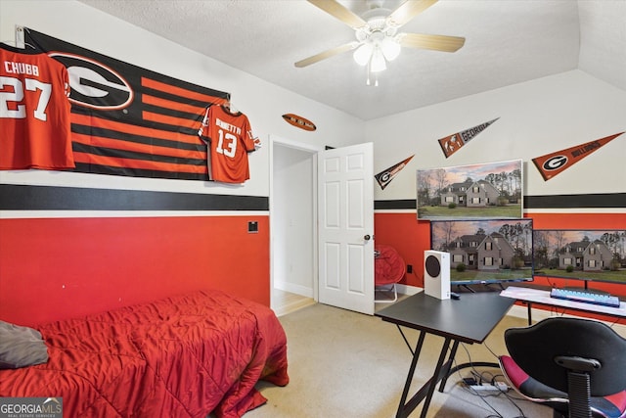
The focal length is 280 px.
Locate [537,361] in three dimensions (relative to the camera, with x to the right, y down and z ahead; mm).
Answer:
(934, 635, 1183)

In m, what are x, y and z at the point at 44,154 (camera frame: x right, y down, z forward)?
(-1.75, -0.36, 1.85)

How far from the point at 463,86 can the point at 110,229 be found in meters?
3.94

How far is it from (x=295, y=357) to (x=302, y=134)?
2.56m

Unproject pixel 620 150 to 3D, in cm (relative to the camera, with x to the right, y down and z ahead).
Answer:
(305, -58, 281)

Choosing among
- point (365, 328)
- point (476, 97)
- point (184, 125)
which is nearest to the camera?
point (184, 125)

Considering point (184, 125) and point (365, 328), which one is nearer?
point (184, 125)

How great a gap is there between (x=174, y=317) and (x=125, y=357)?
0.46 m

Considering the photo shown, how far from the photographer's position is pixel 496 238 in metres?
2.03

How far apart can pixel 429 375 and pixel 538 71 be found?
326 cm

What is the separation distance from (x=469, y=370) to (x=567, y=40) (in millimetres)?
2910

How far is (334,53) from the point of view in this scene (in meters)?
2.11

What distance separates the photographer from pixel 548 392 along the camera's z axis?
1298 millimetres

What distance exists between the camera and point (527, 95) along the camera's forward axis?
10.8 feet

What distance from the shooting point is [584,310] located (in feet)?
5.32

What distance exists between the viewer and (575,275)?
1919 millimetres

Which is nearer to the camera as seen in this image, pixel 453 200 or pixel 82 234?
pixel 82 234

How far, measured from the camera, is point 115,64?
2209 millimetres

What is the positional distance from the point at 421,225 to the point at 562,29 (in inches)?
97.7

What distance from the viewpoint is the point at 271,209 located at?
331 cm

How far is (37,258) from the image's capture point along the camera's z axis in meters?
1.88

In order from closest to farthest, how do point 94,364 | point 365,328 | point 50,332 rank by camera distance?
1. point 94,364
2. point 50,332
3. point 365,328

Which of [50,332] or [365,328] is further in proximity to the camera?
[365,328]
